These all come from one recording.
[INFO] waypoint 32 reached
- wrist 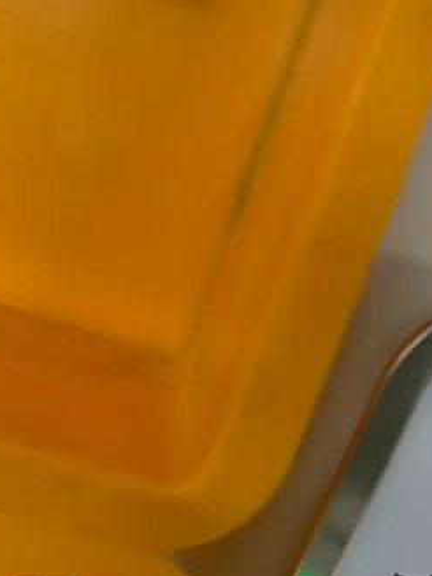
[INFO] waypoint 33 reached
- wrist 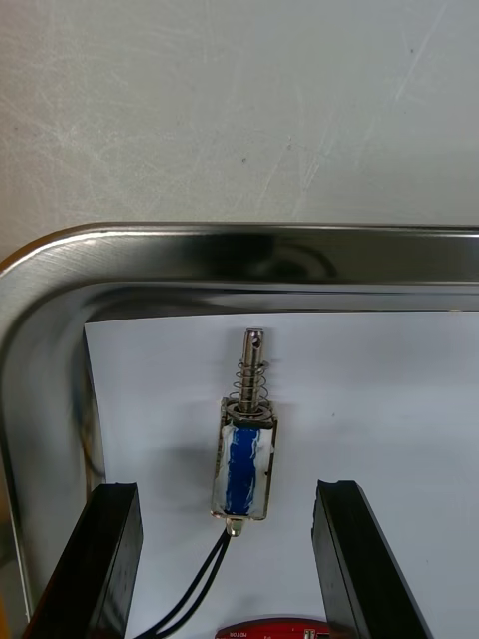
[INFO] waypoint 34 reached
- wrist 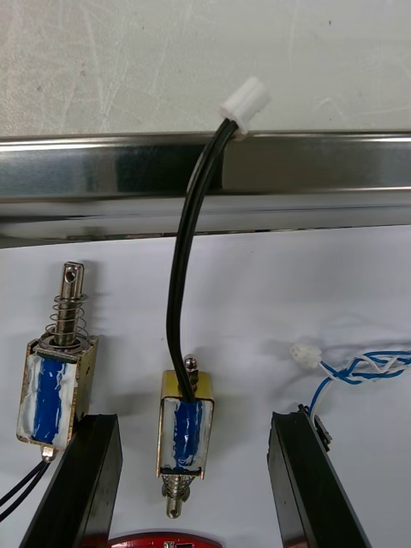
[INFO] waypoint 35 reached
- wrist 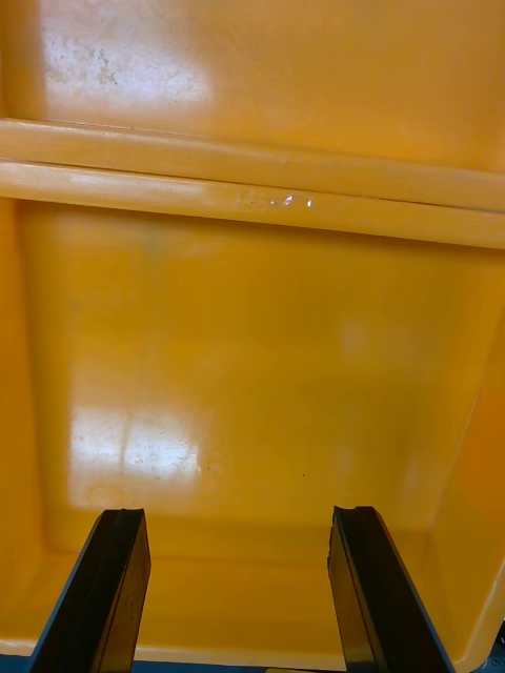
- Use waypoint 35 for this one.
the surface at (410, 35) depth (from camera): 21.0 cm
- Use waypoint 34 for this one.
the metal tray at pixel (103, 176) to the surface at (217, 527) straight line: 13.6 cm
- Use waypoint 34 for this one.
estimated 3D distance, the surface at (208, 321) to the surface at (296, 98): 7.0 cm
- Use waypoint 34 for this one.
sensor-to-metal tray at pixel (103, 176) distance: 6.4 cm
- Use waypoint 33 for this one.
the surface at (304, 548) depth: 13.0 cm
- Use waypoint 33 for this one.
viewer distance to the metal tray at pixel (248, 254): 7.7 cm
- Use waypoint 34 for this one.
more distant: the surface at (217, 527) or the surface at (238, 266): the surface at (217, 527)
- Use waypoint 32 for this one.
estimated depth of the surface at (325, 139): 13.4 cm
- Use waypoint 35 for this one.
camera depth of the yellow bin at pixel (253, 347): 26.7 cm
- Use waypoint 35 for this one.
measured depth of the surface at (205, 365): 27.1 cm
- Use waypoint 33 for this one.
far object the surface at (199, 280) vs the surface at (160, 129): the surface at (160, 129)
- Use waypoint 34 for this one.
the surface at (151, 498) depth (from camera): 12.1 cm
